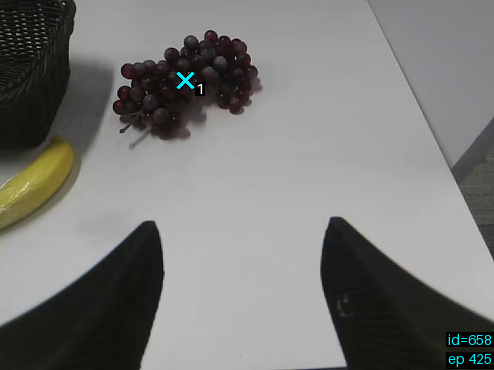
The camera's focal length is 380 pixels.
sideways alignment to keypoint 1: 55 mm left
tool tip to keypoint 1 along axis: 292 mm
